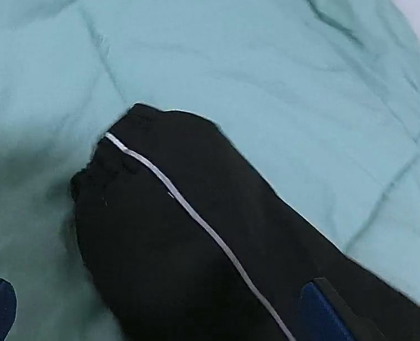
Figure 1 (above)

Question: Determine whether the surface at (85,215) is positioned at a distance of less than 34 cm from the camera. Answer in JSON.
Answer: {"estimate": true}

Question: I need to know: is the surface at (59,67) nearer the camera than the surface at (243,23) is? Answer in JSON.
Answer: {"estimate": true}

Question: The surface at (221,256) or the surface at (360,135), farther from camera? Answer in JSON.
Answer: {"estimate": "surface at (360,135)"}

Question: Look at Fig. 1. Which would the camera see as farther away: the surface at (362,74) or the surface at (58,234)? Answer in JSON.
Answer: {"estimate": "surface at (362,74)"}

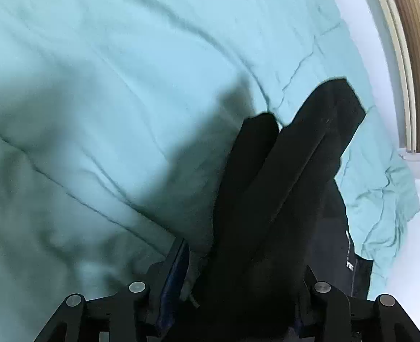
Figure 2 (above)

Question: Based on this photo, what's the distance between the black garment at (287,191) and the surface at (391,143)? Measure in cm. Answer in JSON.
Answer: {"estimate_cm": 109.2}

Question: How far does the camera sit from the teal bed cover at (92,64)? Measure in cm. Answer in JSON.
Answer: {"estimate_cm": 9.7}

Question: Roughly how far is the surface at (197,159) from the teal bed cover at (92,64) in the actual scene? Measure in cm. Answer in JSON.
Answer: {"estimate_cm": 8.9}

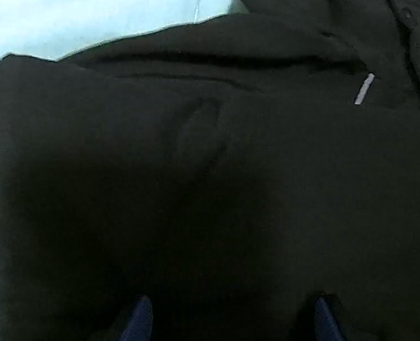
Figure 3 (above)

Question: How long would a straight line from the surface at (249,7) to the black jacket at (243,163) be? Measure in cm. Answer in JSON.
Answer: {"estimate_cm": 9.6}

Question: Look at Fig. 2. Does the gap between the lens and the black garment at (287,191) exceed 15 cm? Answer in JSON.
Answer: {"estimate": false}

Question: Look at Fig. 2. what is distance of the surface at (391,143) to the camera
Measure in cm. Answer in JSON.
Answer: {"estimate_cm": 80.4}

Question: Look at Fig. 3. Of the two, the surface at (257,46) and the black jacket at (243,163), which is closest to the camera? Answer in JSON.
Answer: {"estimate": "black jacket at (243,163)"}

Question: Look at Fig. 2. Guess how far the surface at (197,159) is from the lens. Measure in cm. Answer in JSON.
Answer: {"estimate_cm": 14.6}

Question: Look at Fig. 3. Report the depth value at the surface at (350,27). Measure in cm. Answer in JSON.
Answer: {"estimate_cm": 16.4}

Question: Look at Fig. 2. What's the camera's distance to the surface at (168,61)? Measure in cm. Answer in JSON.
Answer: {"estimate_cm": 13.0}

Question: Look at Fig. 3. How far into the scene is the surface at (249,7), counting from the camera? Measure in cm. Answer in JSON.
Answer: {"estimate_cm": 16.6}

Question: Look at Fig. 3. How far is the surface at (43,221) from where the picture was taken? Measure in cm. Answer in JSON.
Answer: {"estimate_cm": 10.7}

